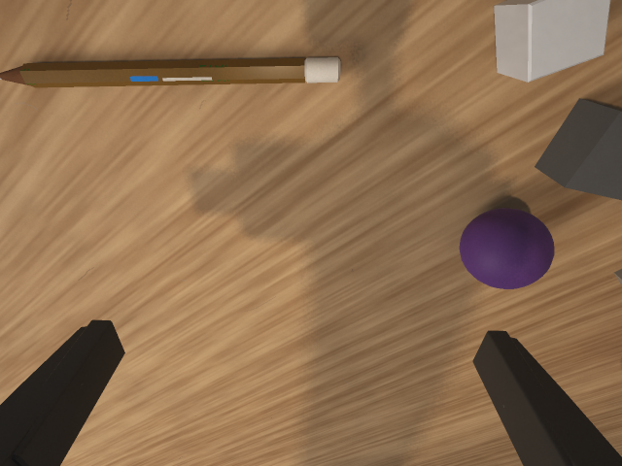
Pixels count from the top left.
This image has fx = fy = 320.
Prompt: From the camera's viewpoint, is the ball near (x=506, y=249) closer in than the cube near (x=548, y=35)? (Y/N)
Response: N.

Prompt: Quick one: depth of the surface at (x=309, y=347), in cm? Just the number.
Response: 25.2

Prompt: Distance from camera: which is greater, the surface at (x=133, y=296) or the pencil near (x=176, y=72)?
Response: surface at (x=133, y=296)

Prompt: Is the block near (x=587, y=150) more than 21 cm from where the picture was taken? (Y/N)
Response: N.

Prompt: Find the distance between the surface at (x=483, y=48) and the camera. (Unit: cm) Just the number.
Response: 13.6

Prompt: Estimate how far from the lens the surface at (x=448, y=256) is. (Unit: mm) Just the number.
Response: 200

